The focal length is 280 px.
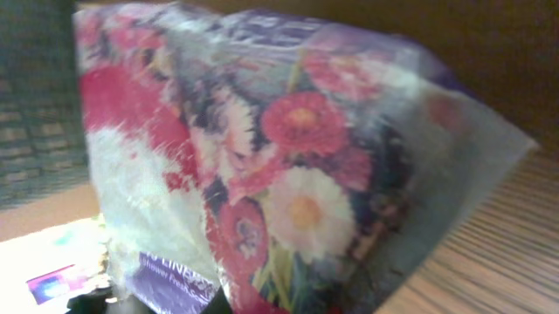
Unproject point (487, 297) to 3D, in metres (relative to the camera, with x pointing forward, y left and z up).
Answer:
(0.097, -0.073, -0.049)

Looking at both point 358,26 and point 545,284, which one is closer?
point 545,284

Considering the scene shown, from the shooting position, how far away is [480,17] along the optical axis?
8.1 centimetres

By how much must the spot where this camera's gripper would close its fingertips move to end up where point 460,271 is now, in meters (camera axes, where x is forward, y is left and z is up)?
(0.007, -0.067, -0.007)

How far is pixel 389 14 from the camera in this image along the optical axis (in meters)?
0.10

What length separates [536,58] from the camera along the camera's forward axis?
0.243 ft

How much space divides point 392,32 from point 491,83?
1.45 inches

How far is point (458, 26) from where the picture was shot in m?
0.09

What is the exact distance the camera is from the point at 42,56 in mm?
462

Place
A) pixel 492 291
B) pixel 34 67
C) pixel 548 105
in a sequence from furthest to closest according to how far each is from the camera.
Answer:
pixel 34 67, pixel 492 291, pixel 548 105

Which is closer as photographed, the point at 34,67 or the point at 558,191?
the point at 558,191

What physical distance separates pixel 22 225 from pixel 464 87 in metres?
1.02

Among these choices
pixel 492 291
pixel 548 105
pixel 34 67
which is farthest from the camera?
pixel 34 67

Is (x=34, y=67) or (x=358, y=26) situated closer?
(x=358, y=26)

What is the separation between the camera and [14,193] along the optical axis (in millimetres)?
473

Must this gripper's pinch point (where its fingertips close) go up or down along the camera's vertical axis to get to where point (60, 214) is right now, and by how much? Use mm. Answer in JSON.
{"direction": "down", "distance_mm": 135}

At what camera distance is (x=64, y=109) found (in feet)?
1.63

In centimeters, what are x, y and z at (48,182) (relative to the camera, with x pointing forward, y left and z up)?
(50.5, 41.1, -4.8)

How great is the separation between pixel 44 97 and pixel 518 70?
0.61 meters

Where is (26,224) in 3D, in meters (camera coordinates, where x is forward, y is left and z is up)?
(0.759, 0.677, -0.186)

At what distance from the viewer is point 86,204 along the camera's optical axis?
867mm

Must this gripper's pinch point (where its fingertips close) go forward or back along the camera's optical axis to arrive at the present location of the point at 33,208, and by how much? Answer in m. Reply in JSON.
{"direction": "forward", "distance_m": 0.657}

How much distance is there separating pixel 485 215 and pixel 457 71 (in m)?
0.05

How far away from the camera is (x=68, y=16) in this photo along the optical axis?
0.48 metres

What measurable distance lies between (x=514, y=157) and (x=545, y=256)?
0.100 feet

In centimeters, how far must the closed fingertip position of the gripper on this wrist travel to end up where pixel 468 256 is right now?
6.8
